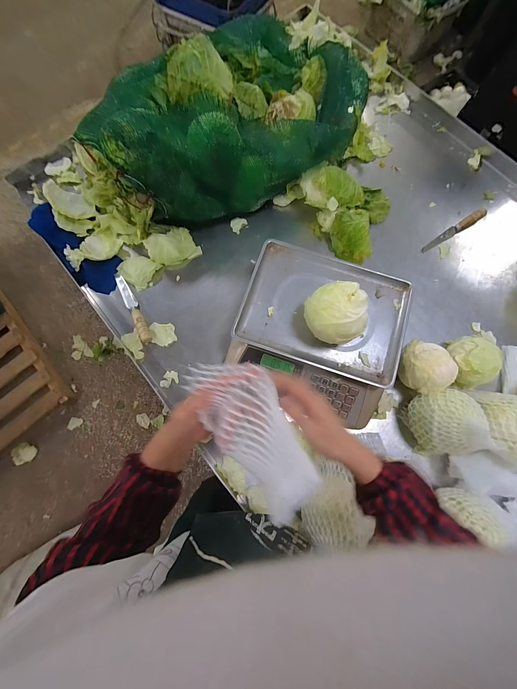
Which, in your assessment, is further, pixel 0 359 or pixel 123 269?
pixel 0 359

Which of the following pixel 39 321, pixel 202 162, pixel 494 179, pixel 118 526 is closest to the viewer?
pixel 118 526

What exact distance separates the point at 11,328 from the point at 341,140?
139.9 centimetres

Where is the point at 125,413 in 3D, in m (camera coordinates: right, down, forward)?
(-0.612, 0.320, 1.239)

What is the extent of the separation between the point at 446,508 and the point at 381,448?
0.140 m

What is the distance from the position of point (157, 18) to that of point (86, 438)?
2.210 metres

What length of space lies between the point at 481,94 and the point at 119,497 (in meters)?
1.743

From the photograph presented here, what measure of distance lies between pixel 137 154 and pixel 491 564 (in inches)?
31.82

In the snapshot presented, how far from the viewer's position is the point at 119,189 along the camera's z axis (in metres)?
0.595

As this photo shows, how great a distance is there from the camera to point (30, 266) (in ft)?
4.186

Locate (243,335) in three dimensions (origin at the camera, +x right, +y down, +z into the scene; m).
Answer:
(-0.030, -0.019, 0.545)

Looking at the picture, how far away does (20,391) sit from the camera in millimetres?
1129

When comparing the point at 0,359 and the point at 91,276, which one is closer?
the point at 91,276

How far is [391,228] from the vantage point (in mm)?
726

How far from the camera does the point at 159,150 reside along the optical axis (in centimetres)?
54.4

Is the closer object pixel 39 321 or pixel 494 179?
pixel 494 179

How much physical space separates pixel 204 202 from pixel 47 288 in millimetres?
1086

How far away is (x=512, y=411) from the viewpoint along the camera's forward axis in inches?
20.72

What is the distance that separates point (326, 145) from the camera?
2.119 ft

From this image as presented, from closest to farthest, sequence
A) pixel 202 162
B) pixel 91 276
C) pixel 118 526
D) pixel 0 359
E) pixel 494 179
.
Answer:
pixel 118 526, pixel 202 162, pixel 91 276, pixel 494 179, pixel 0 359

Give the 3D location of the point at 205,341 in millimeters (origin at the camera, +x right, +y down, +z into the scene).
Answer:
(-126, -6, 637)

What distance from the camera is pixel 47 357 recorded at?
1178 millimetres

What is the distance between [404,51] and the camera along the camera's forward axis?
6.192 ft
